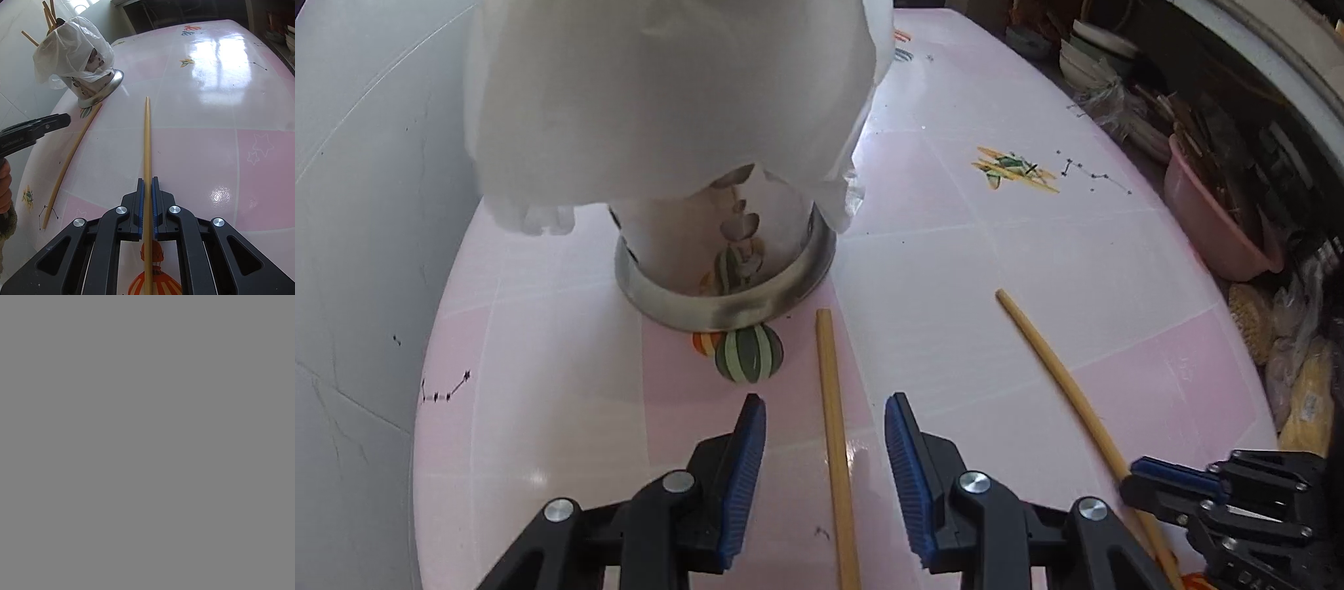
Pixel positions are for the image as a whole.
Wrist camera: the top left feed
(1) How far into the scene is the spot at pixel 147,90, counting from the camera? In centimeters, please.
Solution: Around 20.3 centimeters.
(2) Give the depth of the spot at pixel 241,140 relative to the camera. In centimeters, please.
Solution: The depth is 11.4 centimeters.
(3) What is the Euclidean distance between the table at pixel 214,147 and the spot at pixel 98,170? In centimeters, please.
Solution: It comes to 13.4 centimeters.
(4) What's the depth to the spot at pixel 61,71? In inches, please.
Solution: It's roughly 6.4 inches from the lens.
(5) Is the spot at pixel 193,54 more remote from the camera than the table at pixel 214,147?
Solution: Yes.
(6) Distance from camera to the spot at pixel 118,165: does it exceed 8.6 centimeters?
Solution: Yes.
